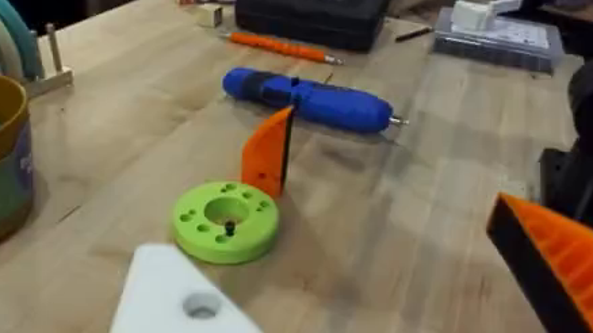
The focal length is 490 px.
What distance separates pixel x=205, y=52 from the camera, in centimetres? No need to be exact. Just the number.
74
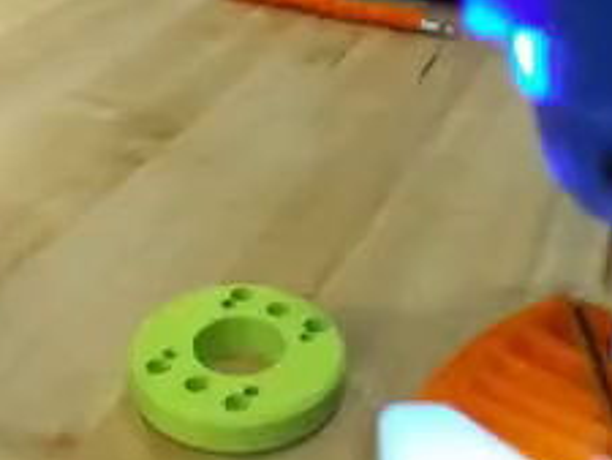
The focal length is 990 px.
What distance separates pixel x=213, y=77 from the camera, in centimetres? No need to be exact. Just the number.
67
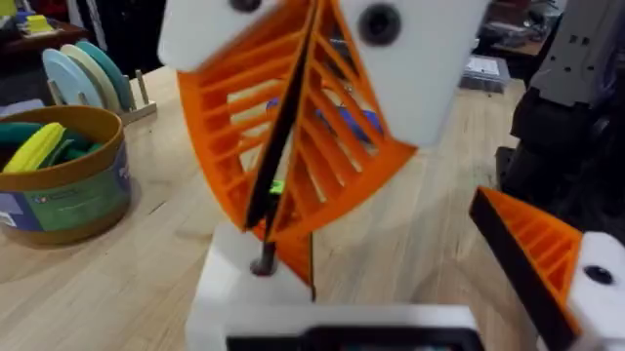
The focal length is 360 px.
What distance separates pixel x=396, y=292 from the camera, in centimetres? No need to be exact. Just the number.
34
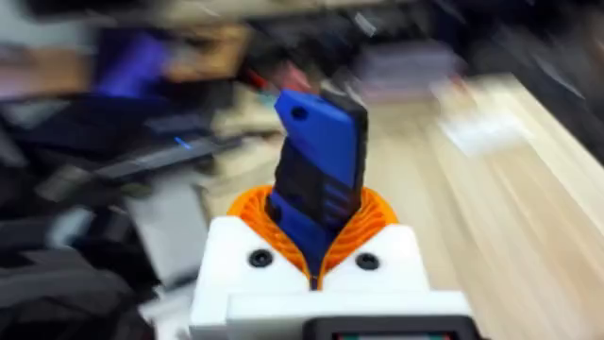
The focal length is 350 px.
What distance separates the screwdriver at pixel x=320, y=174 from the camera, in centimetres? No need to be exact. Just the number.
15
